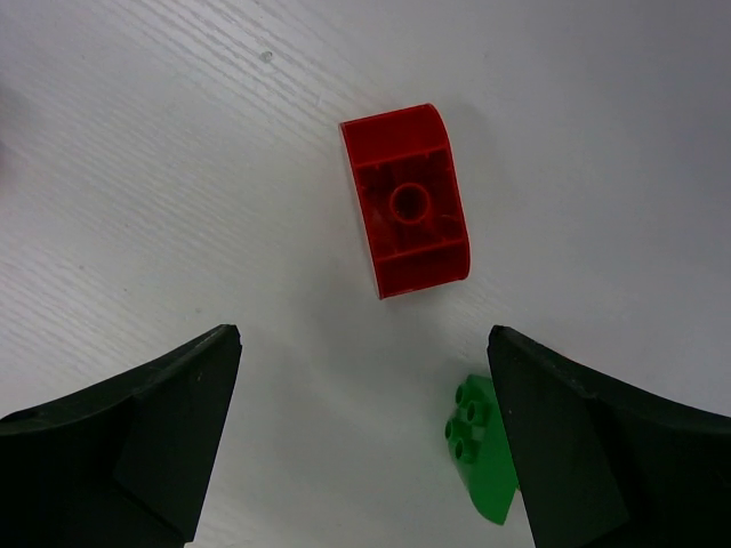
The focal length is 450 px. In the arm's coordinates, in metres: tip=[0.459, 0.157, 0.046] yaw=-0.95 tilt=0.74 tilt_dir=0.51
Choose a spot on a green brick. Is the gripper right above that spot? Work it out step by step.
Green brick: pixel (486, 451)
Going straight down, the gripper lands at: (354, 311)
Gap right in the picture ≈ 0.047 m
Gap up in the picture ≈ -0.048 m
Picture right, in the arm's axes = (cos(yaw), sin(yaw)) = (cos(-0.95), sin(-0.95)) = (0.582, -0.813)
Picture up, in the arm's axes = (-sin(yaw), cos(yaw)) = (0.813, 0.582)
Move = gap right * picture right + gap up * picture up = 0.047 * (0.582, -0.813) + (-0.048) * (0.813, 0.582) = (-0.012, -0.066) m
Target = tip + move = (0.459, 0.157) + (-0.012, -0.066) = (0.447, 0.091) m
Distance to move = sqrt((-0.012)^2 + (-0.066)^2) = 0.067 m
Lined up (within 0.02 m)? 0.067 >= 0.02, so no
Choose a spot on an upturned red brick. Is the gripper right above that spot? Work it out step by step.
Upturned red brick: pixel (408, 215)
Going straight down, the gripper lands at: (354, 311)
Gap right in the picture ≈ 0.016 m
Gap up in the picture ≈ 0.039 m
Picture right, in the arm's axes = (cos(yaw), sin(yaw)) = (cos(-0.95), sin(-0.95)) = (0.582, -0.813)
Picture up, in the arm's axes = (-sin(yaw), cos(yaw)) = (0.813, 0.582)
Move = gap right * picture right + gap up * picture up = 0.016 * (0.582, -0.813) + 0.039 * (0.813, 0.582) = (0.041, 0.010) m
Target = tip + move = (0.459, 0.157) + (0.041, 0.010) = (0.500, 0.167) m
Distance to move = sqrt(0.041^2 + 0.010^2) = 0.042 m
Lined up (within 0.02 m)? 0.042 >= 0.02, so no
